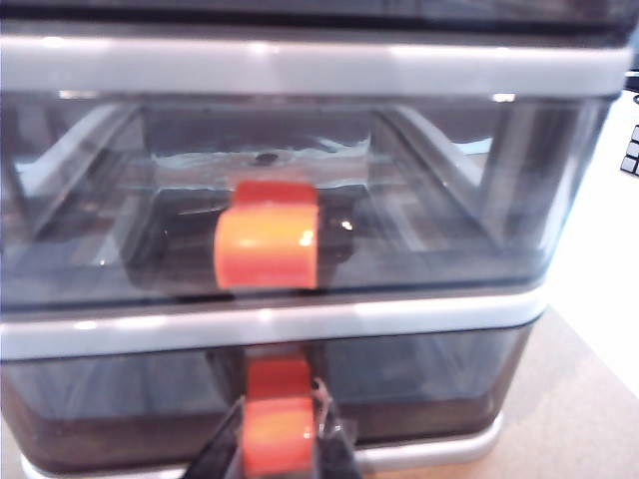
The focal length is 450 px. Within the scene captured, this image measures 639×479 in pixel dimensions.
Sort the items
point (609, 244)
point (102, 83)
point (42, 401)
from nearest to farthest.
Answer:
point (102, 83)
point (42, 401)
point (609, 244)

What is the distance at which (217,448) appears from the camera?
0.081 meters

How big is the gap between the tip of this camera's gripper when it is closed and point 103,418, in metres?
0.045

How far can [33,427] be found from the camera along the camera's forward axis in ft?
0.345

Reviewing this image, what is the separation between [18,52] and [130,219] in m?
0.032

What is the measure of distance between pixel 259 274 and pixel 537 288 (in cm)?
7.0

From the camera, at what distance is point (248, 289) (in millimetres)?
88

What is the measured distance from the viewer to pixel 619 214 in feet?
1.660

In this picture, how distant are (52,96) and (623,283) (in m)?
0.432

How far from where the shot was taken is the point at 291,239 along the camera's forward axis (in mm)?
78

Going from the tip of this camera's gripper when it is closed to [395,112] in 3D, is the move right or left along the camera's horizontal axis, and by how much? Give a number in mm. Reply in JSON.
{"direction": "right", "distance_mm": 22}

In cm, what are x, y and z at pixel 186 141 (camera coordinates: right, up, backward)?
(-2.6, 1.8, -8.2)

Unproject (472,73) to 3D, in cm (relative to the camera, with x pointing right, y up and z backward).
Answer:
(2.7, 3.1, -8.5)

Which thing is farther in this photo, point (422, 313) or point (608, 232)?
point (608, 232)

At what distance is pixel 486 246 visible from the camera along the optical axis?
105mm

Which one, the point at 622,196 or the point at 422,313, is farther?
the point at 622,196

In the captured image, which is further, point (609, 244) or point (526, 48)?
point (609, 244)

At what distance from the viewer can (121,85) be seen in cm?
7.2

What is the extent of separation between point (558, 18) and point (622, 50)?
0.016m

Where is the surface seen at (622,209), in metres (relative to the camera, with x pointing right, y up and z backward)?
(0.336, 0.036, -0.521)

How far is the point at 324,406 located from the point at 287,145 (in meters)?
0.053

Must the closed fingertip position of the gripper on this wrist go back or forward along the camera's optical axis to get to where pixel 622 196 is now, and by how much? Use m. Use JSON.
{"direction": "forward", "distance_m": 0.460}

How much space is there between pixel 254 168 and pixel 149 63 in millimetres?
24

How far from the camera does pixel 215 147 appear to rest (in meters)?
0.083

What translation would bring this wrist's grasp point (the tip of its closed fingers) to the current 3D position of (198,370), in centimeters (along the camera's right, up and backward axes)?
(-2.0, 0.9, -0.6)

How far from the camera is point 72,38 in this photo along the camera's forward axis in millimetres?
74

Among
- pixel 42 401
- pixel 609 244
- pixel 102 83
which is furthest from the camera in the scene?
pixel 609 244
